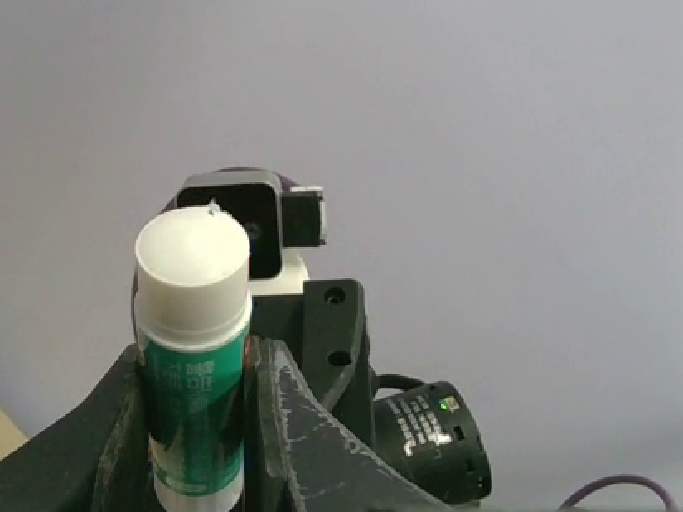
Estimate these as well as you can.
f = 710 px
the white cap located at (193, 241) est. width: 17 mm
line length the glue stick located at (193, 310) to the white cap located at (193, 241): 11 mm
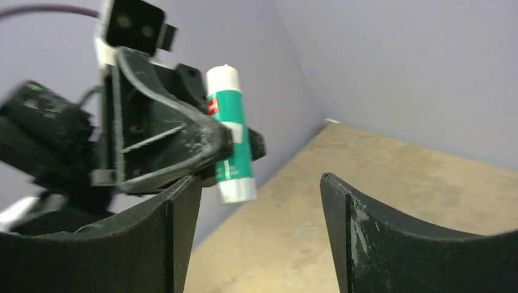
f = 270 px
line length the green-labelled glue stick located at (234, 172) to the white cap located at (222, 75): 53 mm
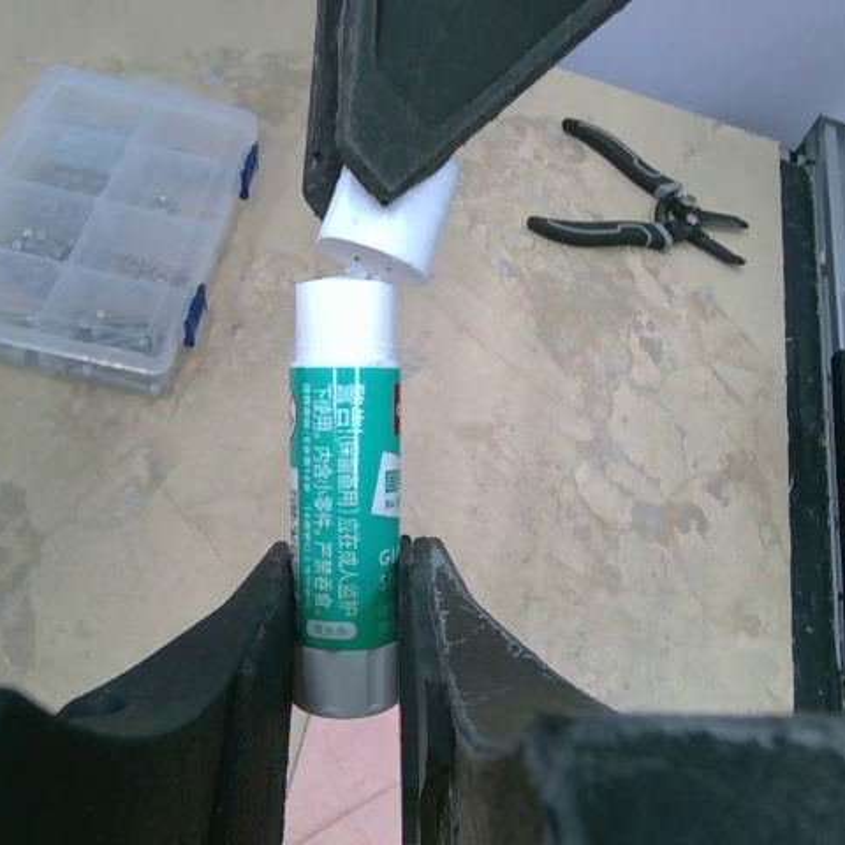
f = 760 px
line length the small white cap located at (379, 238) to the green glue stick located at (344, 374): 23 mm
